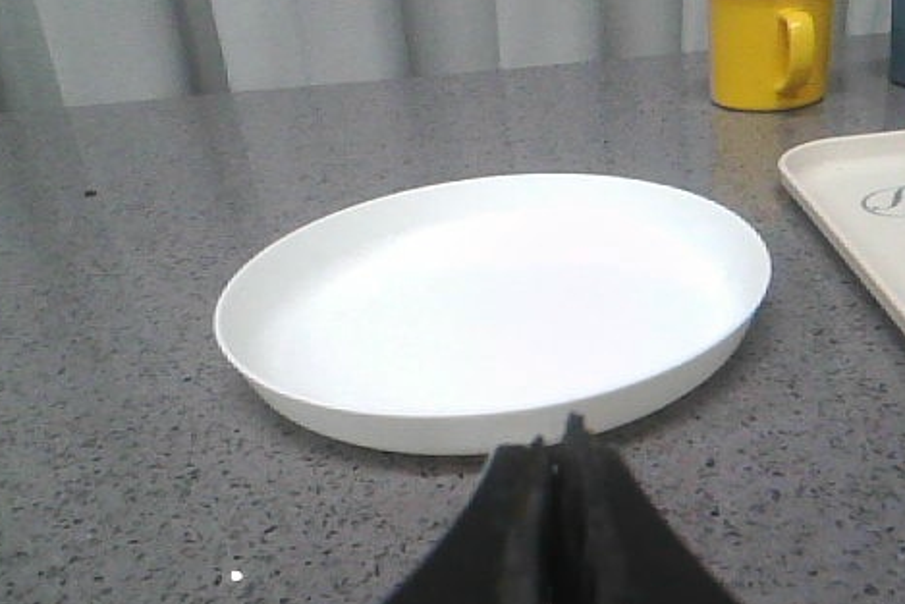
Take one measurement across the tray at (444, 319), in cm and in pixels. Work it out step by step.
True size ≈ 17.1 cm
Edges: (230, 361), (769, 260)
Apparent size = √((769 - 230)² + (361 - 260)²) = 548 px
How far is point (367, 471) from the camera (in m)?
0.26
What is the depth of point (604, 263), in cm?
36.3
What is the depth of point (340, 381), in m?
0.30
